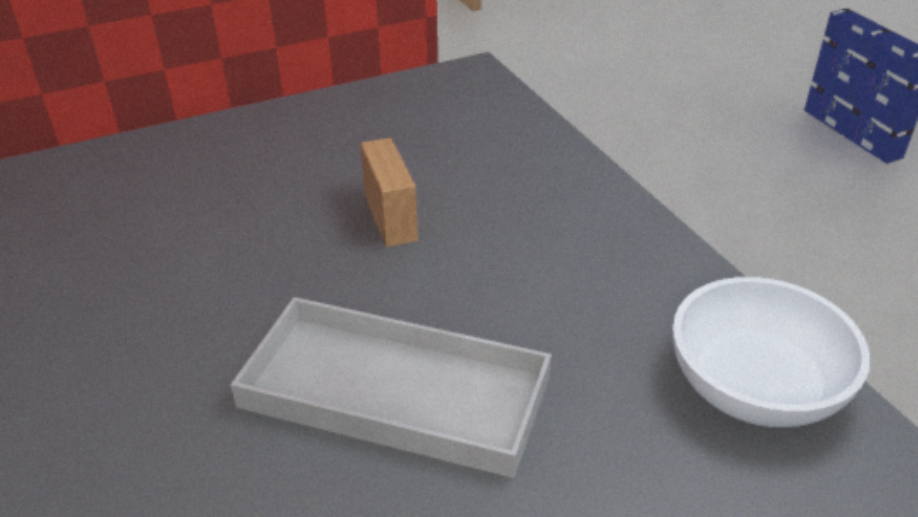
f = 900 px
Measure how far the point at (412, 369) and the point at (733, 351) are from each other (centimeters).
about 19.3cm

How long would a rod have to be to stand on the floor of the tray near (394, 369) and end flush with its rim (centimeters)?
about 1.6cm

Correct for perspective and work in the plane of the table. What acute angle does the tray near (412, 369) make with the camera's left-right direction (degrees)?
about 18 degrees

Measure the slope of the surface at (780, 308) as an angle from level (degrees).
about 65 degrees

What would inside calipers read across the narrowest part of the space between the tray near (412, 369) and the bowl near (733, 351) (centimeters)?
about 7.0cm

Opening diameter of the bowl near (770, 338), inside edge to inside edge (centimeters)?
about 10.0cm

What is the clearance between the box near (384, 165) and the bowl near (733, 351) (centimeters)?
about 19.3cm

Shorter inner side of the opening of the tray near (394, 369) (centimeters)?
about 7.2cm

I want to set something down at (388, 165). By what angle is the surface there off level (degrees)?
about 0 degrees

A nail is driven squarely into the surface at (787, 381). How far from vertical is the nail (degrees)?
about 0 degrees

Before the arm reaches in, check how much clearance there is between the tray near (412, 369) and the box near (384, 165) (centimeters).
about 8.5cm

